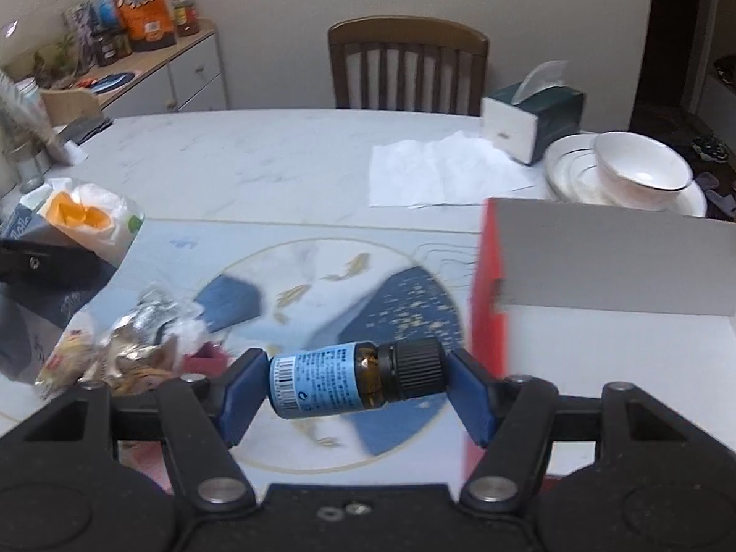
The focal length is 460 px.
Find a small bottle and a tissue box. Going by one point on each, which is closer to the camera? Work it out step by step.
Small bottle: at (343, 378), depth ≈ 14.0 cm
Tissue box: at (546, 117), depth ≈ 53.7 cm
Compare the depths: 14.0 < 53.7
Closer: small bottle
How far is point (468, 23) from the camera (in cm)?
115.6
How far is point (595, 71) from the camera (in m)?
1.165
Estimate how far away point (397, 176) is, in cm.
55.6
